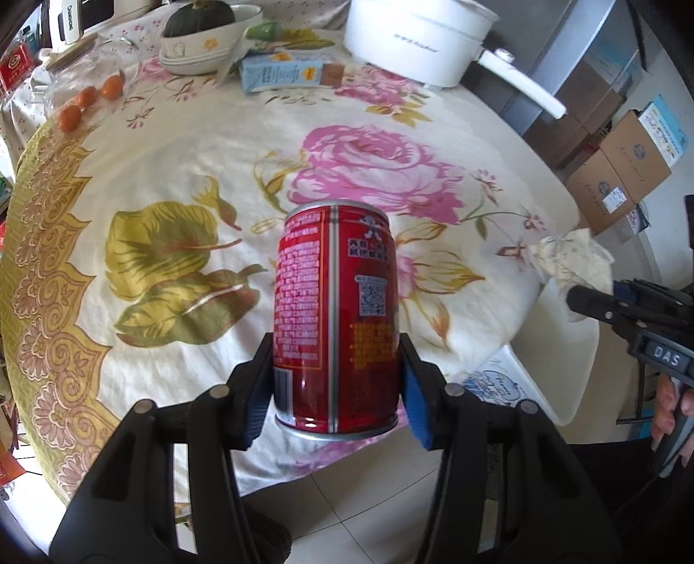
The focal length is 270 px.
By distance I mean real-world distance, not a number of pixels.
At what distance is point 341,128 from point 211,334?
8.74 inches

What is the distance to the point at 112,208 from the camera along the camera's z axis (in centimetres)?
16.8

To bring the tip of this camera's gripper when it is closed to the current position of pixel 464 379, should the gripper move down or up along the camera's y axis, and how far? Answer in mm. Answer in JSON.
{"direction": "down", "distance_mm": 49}

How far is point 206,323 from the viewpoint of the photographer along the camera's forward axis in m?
0.15

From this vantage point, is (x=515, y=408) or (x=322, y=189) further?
(x=322, y=189)

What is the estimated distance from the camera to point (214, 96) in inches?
9.50

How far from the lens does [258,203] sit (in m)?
0.20

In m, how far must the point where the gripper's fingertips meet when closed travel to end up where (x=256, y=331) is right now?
0.06

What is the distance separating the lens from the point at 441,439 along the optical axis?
0.202ft

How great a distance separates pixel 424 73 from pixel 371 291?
0.38 meters

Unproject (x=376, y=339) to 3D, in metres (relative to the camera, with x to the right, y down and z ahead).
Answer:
(0.015, 0.023, 0.091)

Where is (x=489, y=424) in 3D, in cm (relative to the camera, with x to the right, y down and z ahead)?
(4.7, 4.6, 6.2)

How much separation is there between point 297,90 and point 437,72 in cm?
21.6

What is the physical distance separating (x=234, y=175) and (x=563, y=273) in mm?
262

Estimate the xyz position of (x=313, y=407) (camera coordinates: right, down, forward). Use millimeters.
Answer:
(-8, 46, 83)

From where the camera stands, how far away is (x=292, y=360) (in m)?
0.09

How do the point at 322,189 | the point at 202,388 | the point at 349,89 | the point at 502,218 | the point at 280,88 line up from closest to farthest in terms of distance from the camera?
the point at 202,388 → the point at 322,189 → the point at 502,218 → the point at 280,88 → the point at 349,89

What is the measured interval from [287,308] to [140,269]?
13.8 centimetres

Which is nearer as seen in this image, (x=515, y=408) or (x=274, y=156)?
(x=515, y=408)

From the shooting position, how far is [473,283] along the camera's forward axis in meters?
0.20

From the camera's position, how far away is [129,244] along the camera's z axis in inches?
6.32

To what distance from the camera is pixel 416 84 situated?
0.32m

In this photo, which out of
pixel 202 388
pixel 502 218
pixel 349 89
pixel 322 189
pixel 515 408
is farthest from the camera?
pixel 349 89

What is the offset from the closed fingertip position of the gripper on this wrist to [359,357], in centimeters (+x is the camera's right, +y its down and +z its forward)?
(0.8, -0.6, -4.3)

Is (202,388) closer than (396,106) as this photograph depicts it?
Yes

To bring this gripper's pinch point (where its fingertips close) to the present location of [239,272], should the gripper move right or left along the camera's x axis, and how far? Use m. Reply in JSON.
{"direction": "left", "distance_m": 0.064}
